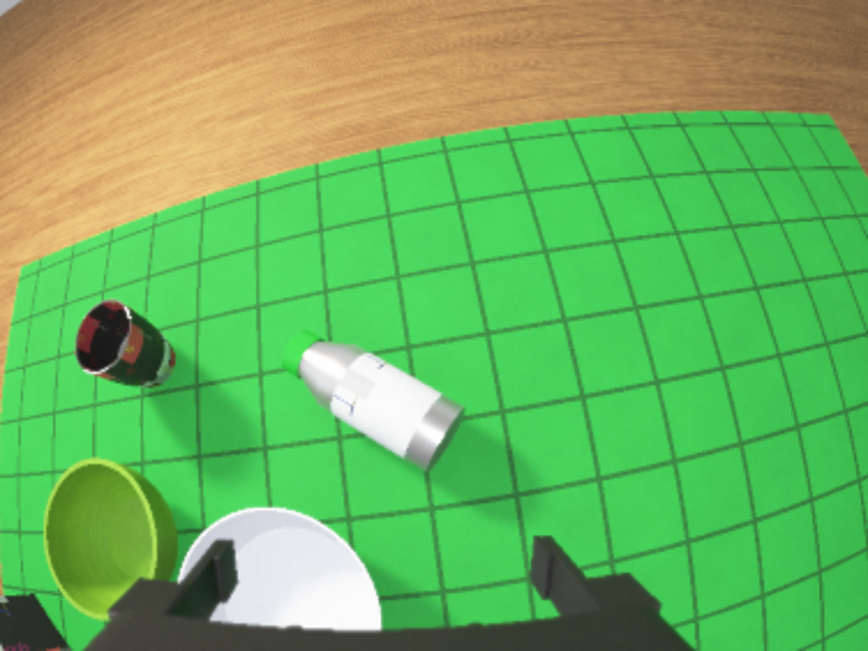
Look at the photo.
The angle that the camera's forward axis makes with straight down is 21°.
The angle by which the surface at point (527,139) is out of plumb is 90°.
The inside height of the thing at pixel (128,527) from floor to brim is 50 millimeters.
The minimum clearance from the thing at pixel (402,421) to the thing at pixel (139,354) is 99 millimeters.
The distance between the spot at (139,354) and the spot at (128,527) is 135 millimeters.
